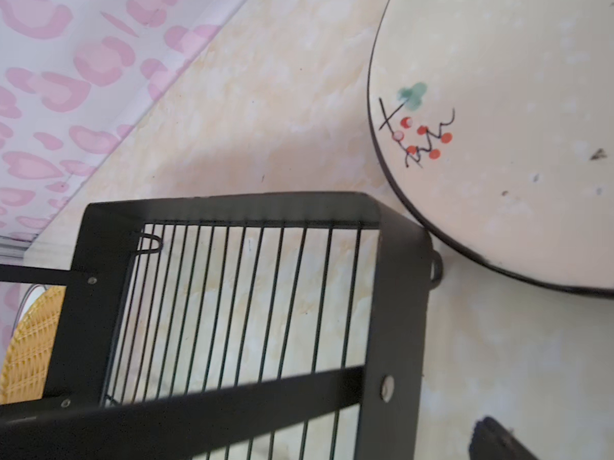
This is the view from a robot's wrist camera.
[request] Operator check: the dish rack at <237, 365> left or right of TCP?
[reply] Pretty sure it's left.
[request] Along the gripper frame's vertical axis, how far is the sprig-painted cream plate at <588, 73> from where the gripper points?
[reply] Move 8.3 centimetres up.
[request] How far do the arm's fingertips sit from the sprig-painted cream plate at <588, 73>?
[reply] Close to 16.5 centimetres.
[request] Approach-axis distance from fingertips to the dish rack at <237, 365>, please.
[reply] That'd be 11.3 centimetres.
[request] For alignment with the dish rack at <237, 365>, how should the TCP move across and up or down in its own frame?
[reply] Shift 4.8 centimetres left and 8.6 centimetres down.
